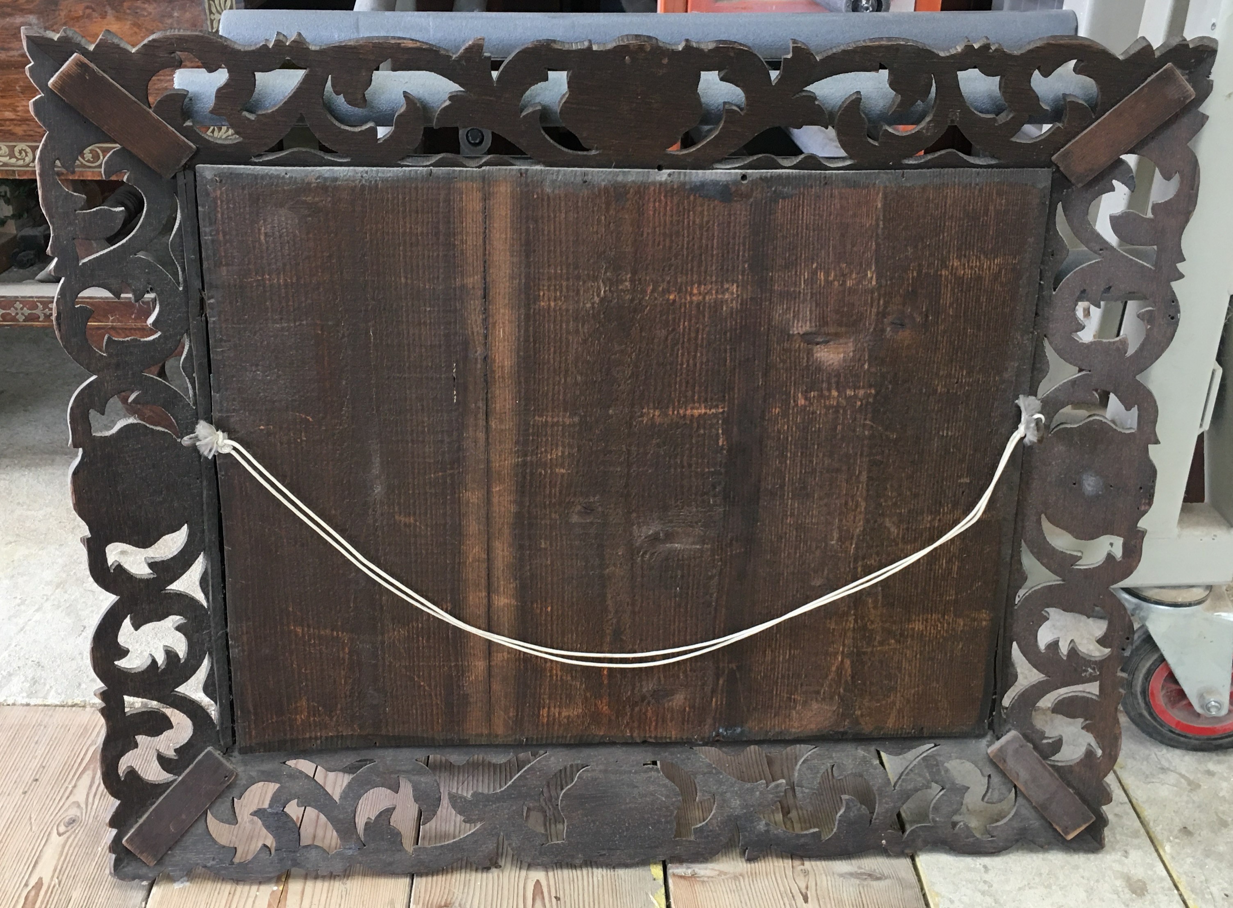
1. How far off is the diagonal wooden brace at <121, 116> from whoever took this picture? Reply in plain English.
It's roughly 1.6 m from the lens.
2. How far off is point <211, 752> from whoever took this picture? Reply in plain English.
It's roughly 1.8 m from the lens.
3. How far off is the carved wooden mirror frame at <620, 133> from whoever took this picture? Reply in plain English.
It's roughly 1.6 m from the lens.
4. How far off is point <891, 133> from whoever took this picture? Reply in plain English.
It's roughly 1.6 m from the lens.
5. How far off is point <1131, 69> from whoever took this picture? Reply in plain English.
It's roughly 1.6 m from the lens.
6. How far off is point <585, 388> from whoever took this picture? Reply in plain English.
It's roughly 1.7 m from the lens.
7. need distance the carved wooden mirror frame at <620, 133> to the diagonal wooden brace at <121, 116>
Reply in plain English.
About 0.5 m, straight-line.
